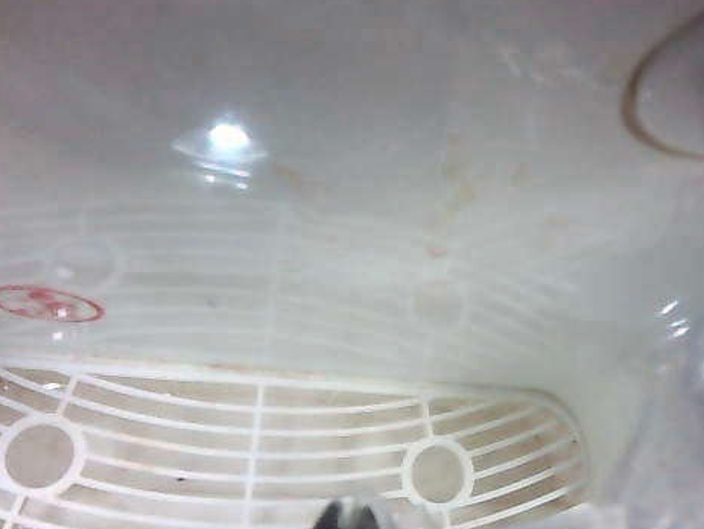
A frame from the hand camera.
> For this photo, is the white drip grille near column 216, row 446 or point column 359, row 209 closer to the camera?
Point column 359, row 209
> Which lies at the greater depth: point column 347, row 46 or point column 241, row 151?
Point column 241, row 151
> Please give distance of point column 347, row 46 from the white drip grille near column 216, row 446.
About 0.171 meters
> point column 321, row 342 or point column 700, row 91 nearer to camera
Point column 700, row 91
